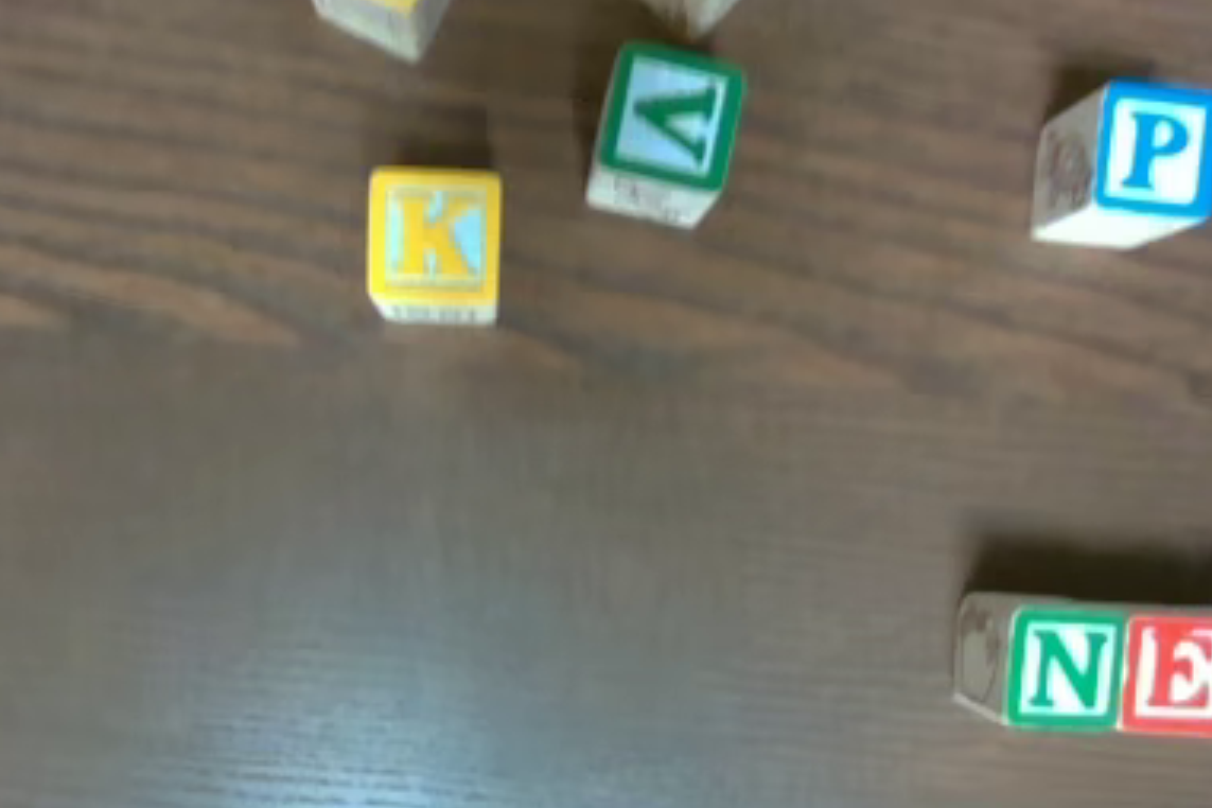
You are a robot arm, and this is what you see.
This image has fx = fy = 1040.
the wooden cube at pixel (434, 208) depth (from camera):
24 cm
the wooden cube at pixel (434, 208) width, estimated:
3 cm
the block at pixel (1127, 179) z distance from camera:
25 cm
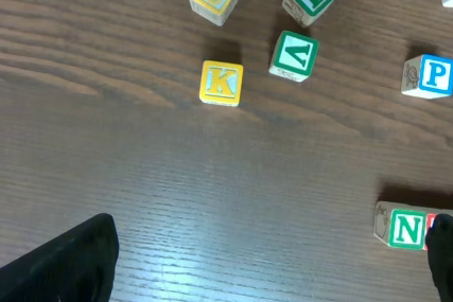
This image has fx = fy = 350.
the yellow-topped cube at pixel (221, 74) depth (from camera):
26 cm
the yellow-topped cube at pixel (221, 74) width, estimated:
3 cm
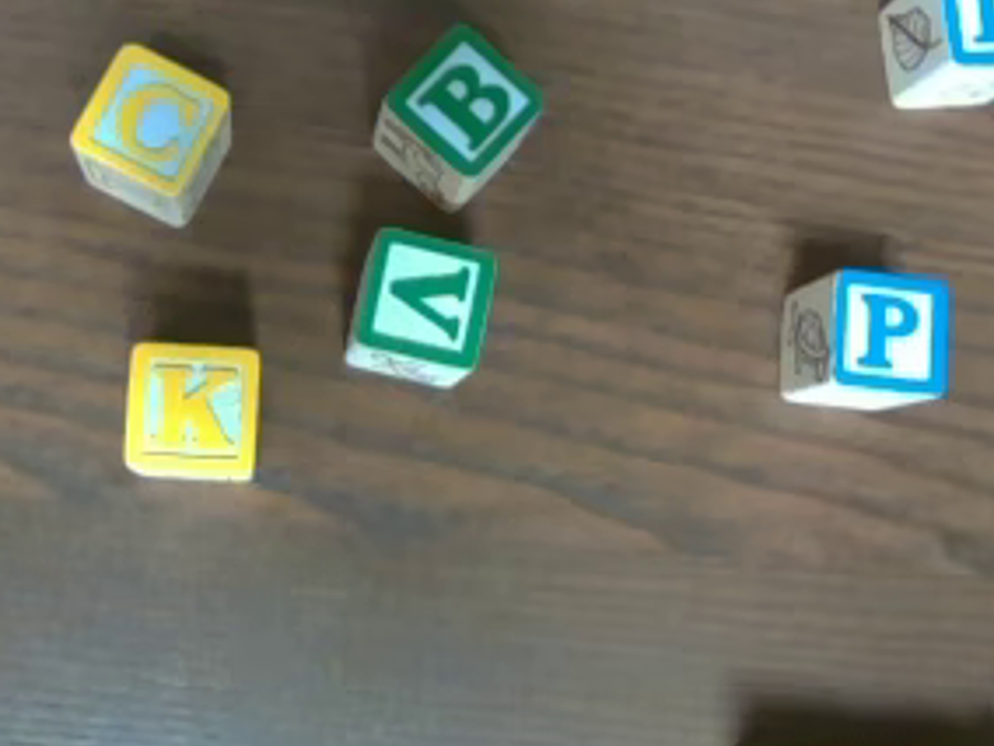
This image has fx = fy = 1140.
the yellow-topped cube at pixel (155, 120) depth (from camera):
27 cm
